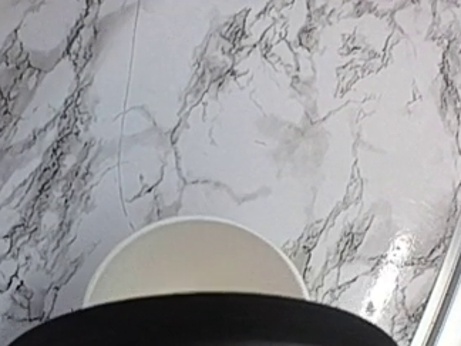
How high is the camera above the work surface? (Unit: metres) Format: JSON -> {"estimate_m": 0.287}
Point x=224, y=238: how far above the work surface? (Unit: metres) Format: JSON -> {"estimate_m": 0.108}
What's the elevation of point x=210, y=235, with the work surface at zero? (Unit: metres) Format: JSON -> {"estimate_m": 0.108}
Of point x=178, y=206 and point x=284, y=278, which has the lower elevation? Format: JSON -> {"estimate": "point x=178, y=206"}
